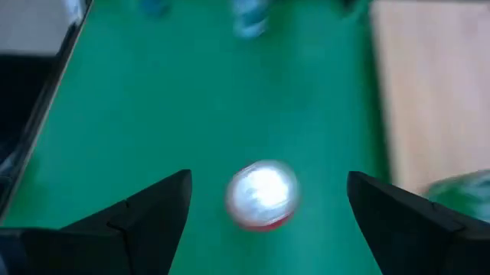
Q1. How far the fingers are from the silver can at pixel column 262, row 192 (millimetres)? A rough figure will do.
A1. 89

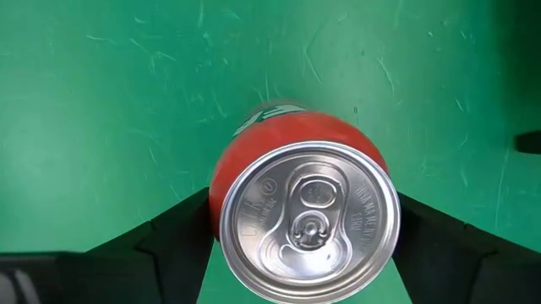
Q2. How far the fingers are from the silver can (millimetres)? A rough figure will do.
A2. 33

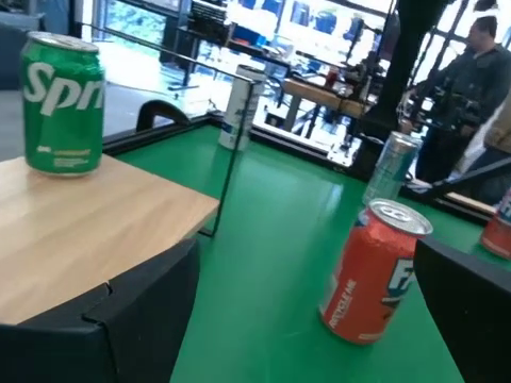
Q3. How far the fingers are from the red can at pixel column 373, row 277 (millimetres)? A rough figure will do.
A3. 201

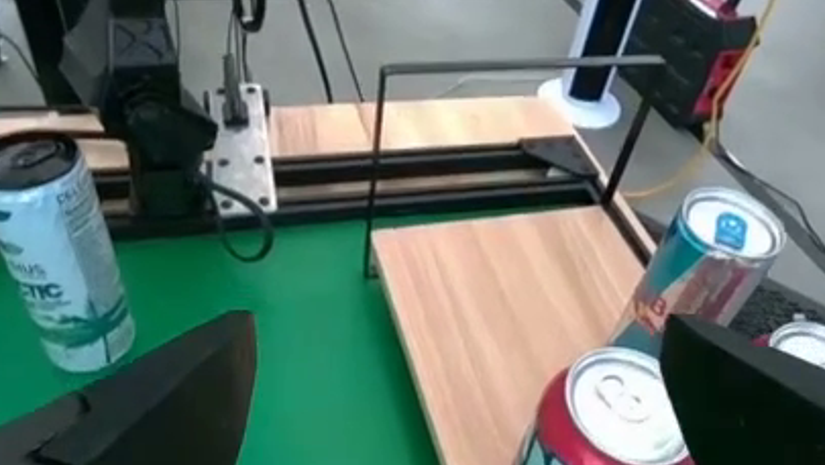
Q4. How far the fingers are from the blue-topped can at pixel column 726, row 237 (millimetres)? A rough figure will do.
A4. 264

